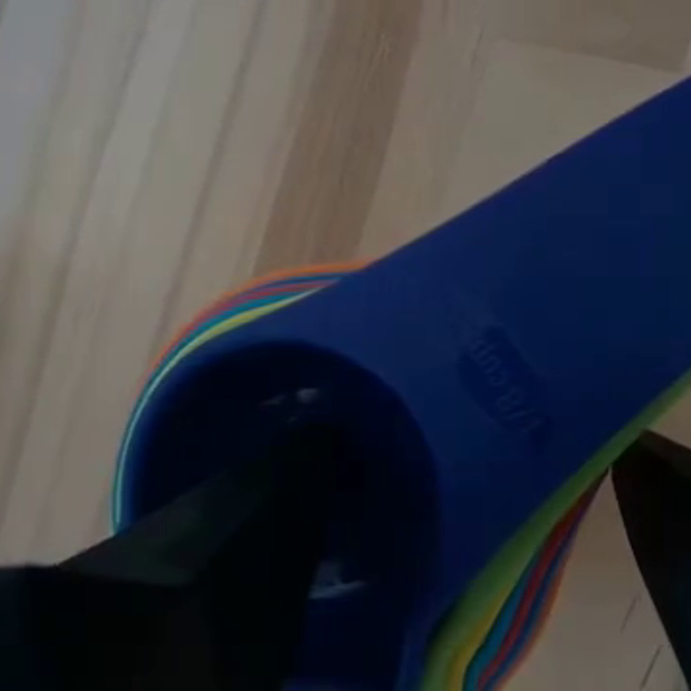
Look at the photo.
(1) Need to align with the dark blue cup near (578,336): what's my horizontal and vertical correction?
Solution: Just 0.9 centimetres to the right and 3.0 centimetres up.
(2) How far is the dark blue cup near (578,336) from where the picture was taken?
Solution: Around 7.8 centimetres.
